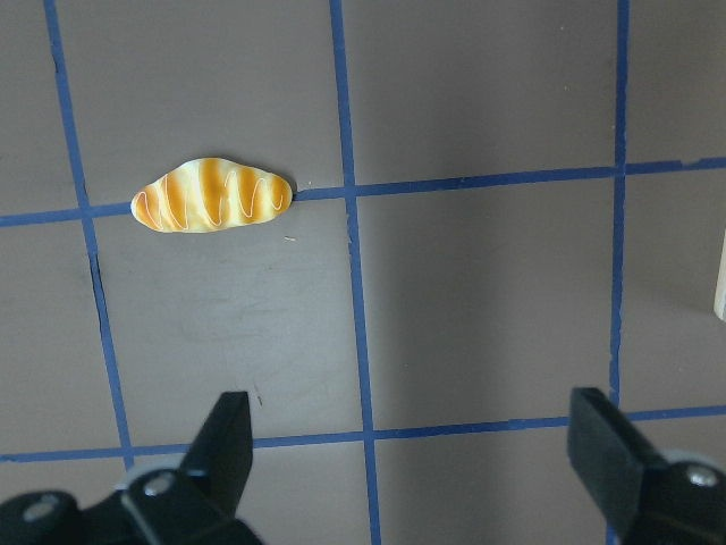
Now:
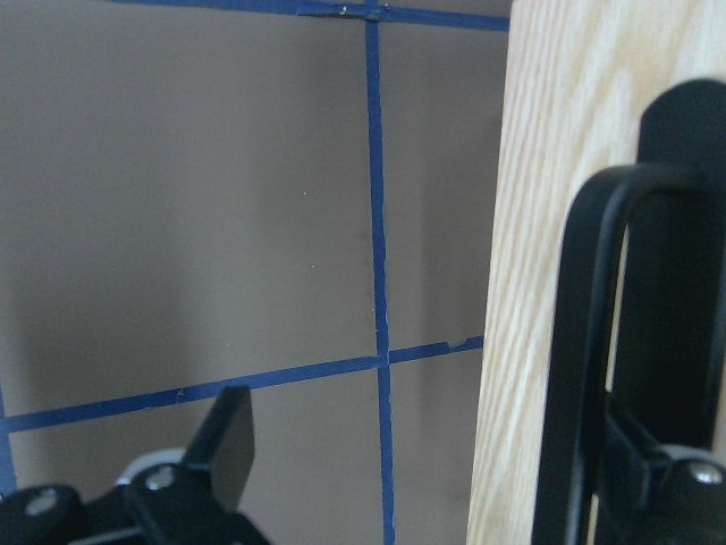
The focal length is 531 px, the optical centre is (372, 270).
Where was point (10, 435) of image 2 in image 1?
[357, 200]
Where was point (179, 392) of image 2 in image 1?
[462, 180]
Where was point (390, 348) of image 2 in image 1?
[627, 161]
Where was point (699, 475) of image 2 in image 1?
on the gripper
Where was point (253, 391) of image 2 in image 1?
[514, 185]
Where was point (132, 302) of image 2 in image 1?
[435, 111]
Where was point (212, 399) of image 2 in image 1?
[484, 188]
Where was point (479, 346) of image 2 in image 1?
[714, 167]
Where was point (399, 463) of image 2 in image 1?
[629, 263]
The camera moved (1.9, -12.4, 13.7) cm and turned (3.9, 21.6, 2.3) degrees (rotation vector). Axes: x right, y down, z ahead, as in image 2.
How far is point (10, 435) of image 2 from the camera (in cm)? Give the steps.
Same point in image 1: (357, 200)
Lens distortion: small
Corrected for the turn = (357, 200) rotated by (-3.9, -21.6, -2.3) degrees = (143, 237)
Shift in y = 237 - 435 = -198 px
Pixels from centre = 237 - 270 = -33 px
Depth = (focal length · move down - pixels from centre · move ahead) / shift = (531 · (-12.4) - (-33) · 13.7) / (-198) = (-6584.4 - (-452.1)) / (-198) = -6132.3 / (-198) = 31.0 cm
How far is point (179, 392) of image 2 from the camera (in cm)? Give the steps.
Same point in image 1: (462, 180)
Lens distortion: small
Corrected for the turn = (462, 180) rotated by (-3.9, -21.6, -2.3) degrees = (256, 217)
Shift in y = 217 - 392 = -175 px
Pixels from centre = 217 - 270 = -53 px
Depth = (focal length · move down - pixels from centre · move ahead) / shift = (531 · (-12.4) - (-53) · 13.7) / (-175) = (-6584.4 - (-726.1)) / (-175) = -5858.3 / (-175) = 33.5 cm
